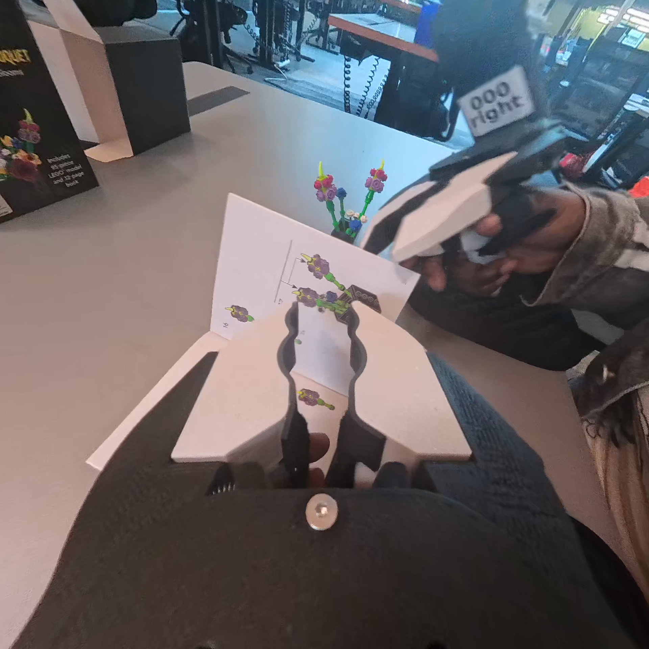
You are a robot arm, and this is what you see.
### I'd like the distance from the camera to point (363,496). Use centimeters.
5.2 cm

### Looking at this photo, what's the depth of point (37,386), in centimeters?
16.2 cm

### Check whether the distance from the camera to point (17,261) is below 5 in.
Nope

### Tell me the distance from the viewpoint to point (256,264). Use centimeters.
17.2 cm

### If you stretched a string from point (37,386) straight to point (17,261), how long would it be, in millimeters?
121 mm

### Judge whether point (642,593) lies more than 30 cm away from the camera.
Nope

